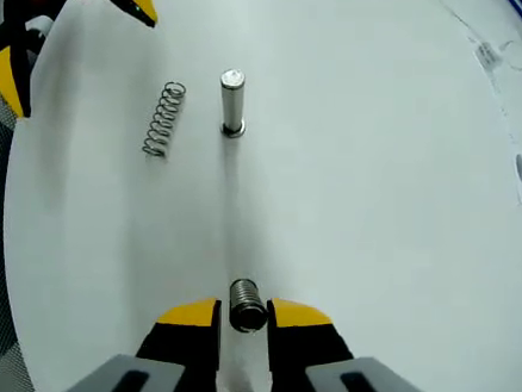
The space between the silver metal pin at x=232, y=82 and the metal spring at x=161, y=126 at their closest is 34 mm.
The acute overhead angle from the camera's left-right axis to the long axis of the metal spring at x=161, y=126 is 79 degrees.
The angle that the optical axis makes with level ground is 79 degrees.
